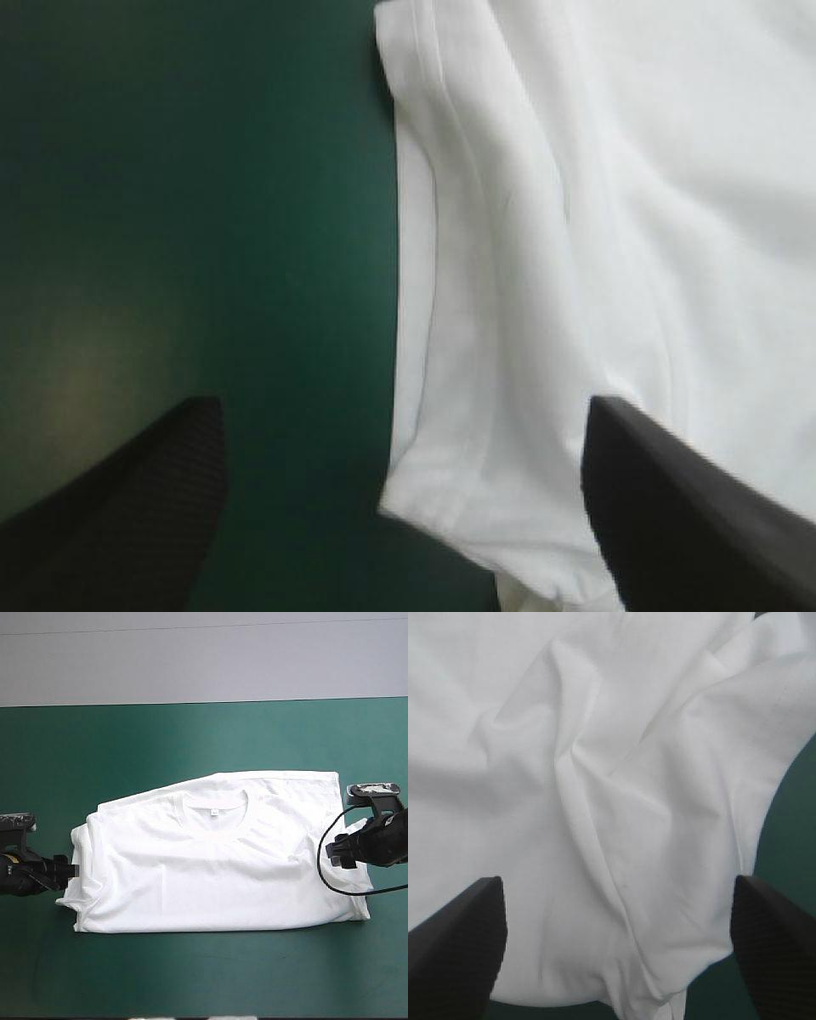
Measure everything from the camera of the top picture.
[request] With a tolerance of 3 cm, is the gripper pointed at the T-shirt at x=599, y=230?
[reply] No.
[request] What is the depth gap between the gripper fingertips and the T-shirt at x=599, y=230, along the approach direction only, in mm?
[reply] Along the tool axis, the T-shirt at x=599, y=230 sits beyond the tool tip by 91 mm.
